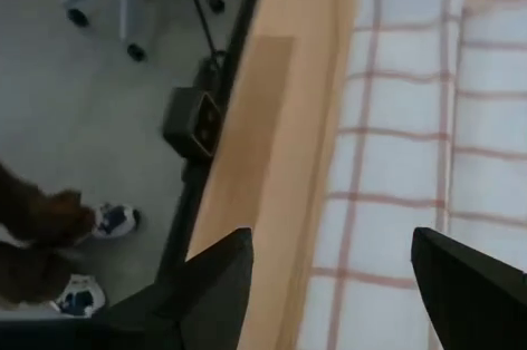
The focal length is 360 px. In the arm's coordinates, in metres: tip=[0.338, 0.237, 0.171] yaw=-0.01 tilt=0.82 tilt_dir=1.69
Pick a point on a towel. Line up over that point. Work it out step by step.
Towel: at (497, 149)
Going straight down, the gripper lands at: (349, 310)
Offset right in the image: about 0.128 m
Offset up in the image: about 0.124 m
Image right, in the arm's axes = (cos(yaw), sin(yaw)) = (cos(-0.01), sin(-0.01)) = (1.000, -0.010)
Image up, in the arm's axes = (-sin(yaw), cos(yaw)) = (0.010, 1.000)
Move = offset right * image right + offset up * image up = 0.128 * (1.000, -0.010) + 0.124 * (0.010, 1.000) = (0.129, 0.123) m
Goal = tip + move = (0.338, 0.237) + (0.129, 0.123) = (0.467, 0.360) m
Distance to move = sqrt(0.129^2 + 0.123^2) = 0.178 m
Lined up before moving (within 0.02 m)? 0.178 >= 0.02, so no
